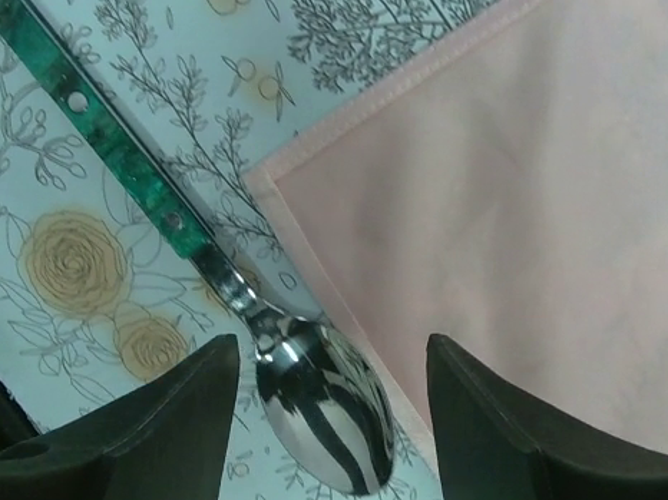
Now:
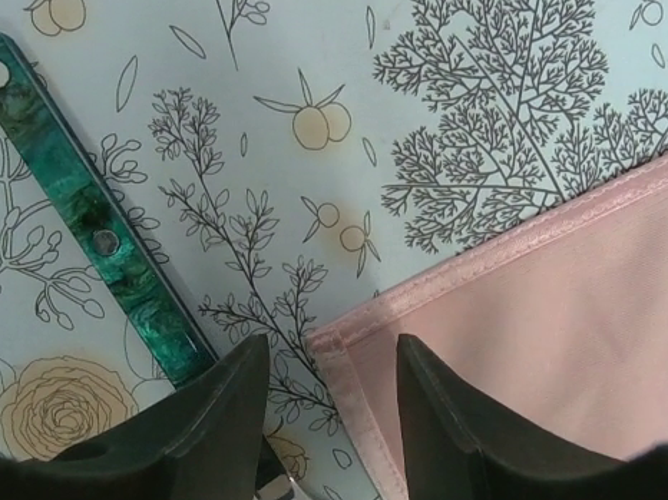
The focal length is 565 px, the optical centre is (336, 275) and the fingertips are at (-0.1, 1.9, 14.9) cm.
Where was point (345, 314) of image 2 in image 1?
[272, 155]
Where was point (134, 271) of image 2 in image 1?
[102, 124]
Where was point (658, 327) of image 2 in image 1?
[554, 138]
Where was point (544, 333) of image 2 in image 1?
[447, 155]
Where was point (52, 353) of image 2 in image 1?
[53, 209]
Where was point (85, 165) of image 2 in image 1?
[53, 41]
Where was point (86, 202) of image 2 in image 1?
[59, 72]
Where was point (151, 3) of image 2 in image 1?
out of view
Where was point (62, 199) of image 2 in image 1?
[41, 72]
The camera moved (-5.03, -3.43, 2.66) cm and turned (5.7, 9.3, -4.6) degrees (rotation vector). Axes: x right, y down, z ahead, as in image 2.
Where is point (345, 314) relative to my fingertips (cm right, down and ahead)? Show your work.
In image 1: (272, 155)
Lens distortion: small
Corrected for the turn = (272, 155) rotated by (-5.7, -9.3, 4.6) degrees = (186, 202)
Parallax in x = 186 - 345 = -159 px
Pixels from centre = 186 - 336 = -150 px
Depth = (focal length * move right - pixels from centre * move ahead) / parallax = (565 * (-5.03) - (-150) * 2.66) / (-159) = (-2841.95 - (-399)) / (-159) = -2442.95 / (-159) = 15.4 cm
Right of the camera = (x - centre x) * depth / focal length = (345 - 336) * 15.4 / 565 = 0.2 cm
Down from the camera = (y - centre y) * depth / focal length = (314 - 275) * 15.4 / 565 = 1.1 cm
From the fingertips = (right, down, depth) - fingertips = (0.2, 1.1, 15.4) - (-0.1, 1.9, 14.9) = (0.3, -0.8, 0.5) cm
Between the fingers? maybe
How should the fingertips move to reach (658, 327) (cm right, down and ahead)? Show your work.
In image 1: (554, 138)
Lens distortion: small
Corrected for the turn = (554, 138) rotated by (-5.7, -9.3, 4.6) degrees = (459, 215)
Parallax in x = 459 - 658 = -199 px
Pixels from centre = 459 - 336 = 123 px
Depth = (focal length * move right - pixels from centre * move ahead) / parallax = (565 * (-5.03) - 123 * 2.66) / (-199) = (-2841.95 - 327.18) / (-199) = -3169.13 / (-199) = 15.9 cm
Right of the camera = (x - centre x) * depth / focal length = (658 - 336) * 15.9 / 565 = 9.1 cm
Down from the camera = (y - centre y) * depth / focal length = (327 - 275) * 15.9 / 565 = 1.5 cm
From the fingertips = (right, down, depth) - fingertips = (9.1, 1.5, 15.9) - (-0.1, 1.9, 14.9) = (9.2, -0.4, 1.0) cm
Between the fingers? no
